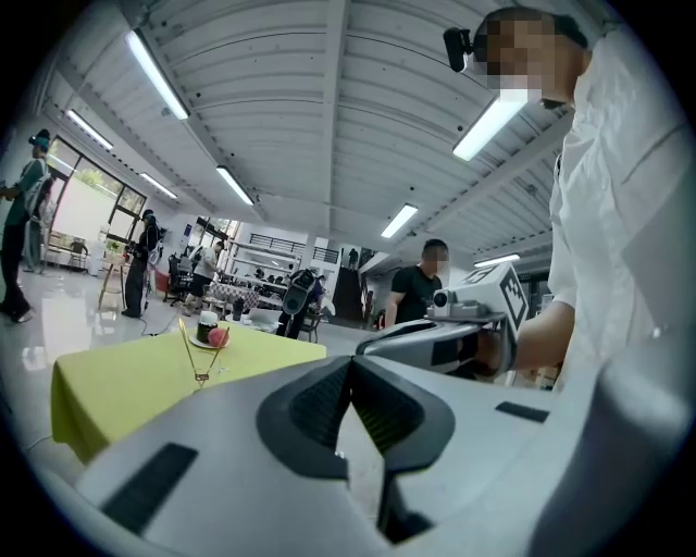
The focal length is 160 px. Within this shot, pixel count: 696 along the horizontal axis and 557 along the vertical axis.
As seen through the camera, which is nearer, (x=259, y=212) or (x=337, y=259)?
(x=259, y=212)

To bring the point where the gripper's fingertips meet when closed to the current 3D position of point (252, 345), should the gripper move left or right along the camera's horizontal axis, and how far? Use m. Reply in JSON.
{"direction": "left", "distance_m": 0.374}

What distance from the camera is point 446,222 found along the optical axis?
2.336 metres

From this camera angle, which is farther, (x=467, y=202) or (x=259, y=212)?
(x=259, y=212)

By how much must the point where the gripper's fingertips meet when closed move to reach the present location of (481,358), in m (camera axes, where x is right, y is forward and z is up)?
(0.117, 0.011, -0.024)

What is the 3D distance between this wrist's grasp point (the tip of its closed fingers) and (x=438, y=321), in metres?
0.097

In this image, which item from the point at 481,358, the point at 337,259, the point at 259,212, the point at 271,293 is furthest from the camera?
the point at 337,259

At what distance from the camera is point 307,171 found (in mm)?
2105

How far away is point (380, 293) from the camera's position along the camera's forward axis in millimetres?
4872

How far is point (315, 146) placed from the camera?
1649 mm

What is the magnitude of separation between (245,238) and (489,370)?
528.0 centimetres

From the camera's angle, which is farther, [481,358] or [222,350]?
[222,350]

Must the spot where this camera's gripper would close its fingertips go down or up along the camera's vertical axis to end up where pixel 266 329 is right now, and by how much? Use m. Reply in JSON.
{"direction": "down", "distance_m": 0.356}

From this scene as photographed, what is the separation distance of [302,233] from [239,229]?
207.7 cm

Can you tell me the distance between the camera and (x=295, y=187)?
2.519 m

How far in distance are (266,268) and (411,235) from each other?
11.705 ft

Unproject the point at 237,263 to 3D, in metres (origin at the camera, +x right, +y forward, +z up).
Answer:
(-3.053, 3.999, 0.365)

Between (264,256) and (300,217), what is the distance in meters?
1.485

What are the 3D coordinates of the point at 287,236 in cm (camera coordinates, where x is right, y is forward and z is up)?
(-167.8, 427.5, 111.3)

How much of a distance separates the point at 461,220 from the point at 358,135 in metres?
2.125

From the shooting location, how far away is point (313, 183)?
2.345 m

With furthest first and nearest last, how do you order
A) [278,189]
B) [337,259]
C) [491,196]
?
1. [337,259]
2. [278,189]
3. [491,196]

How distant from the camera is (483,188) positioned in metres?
1.482

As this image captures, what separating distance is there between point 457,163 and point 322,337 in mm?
3729

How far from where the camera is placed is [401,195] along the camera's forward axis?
2254 mm

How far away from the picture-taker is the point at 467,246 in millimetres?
3168

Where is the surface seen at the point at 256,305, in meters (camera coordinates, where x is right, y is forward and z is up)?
(-1.932, 3.131, -0.587)
